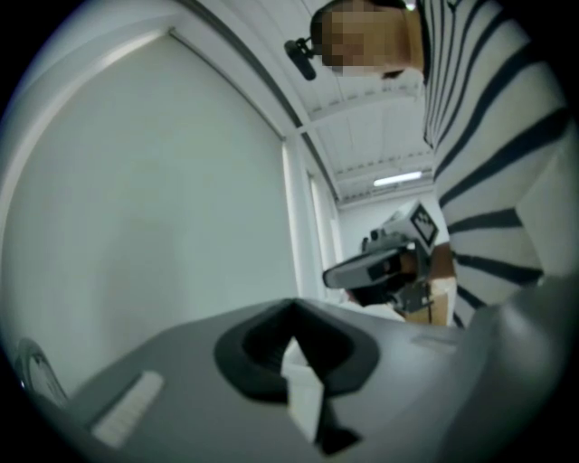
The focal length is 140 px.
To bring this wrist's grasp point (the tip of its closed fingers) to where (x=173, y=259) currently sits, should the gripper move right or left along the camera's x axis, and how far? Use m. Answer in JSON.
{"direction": "left", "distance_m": 0.397}

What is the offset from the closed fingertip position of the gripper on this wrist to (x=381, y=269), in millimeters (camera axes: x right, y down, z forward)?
(102, -6, 36)

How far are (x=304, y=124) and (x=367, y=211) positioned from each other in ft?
10.656

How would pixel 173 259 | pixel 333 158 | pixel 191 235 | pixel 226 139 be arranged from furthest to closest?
pixel 333 158
pixel 226 139
pixel 191 235
pixel 173 259

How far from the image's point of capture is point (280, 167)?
133.3 centimetres

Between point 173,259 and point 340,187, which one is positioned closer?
point 173,259

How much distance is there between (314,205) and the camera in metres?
2.330

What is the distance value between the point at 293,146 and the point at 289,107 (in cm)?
51.2

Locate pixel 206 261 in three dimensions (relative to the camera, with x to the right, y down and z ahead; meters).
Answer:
(-0.330, 0.121, 0.479)

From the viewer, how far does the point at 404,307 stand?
0.149m

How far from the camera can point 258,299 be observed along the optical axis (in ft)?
2.278

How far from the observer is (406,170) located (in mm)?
2427

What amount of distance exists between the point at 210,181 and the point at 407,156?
3.724 metres

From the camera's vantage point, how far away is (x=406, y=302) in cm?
14.6

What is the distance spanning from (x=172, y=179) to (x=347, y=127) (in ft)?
7.601

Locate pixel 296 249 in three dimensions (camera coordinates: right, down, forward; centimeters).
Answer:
(4.8, 16.6, 122.9)

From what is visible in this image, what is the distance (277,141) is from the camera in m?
1.390

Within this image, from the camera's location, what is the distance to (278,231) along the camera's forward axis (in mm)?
1040

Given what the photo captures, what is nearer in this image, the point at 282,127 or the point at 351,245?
the point at 282,127

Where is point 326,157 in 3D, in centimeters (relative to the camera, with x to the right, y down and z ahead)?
(59.6, -124.4, 211.3)

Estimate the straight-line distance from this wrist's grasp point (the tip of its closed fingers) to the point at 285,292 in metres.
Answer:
0.935

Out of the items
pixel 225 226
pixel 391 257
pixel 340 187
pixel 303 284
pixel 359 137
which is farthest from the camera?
pixel 340 187

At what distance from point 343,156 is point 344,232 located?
2.263 m

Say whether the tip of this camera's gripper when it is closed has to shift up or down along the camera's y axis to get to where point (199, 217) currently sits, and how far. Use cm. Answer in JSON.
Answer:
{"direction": "up", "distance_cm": 10.8}

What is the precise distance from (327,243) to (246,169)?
5.586ft

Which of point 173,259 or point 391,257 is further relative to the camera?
point 173,259

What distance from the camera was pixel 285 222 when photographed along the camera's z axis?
118.8 centimetres
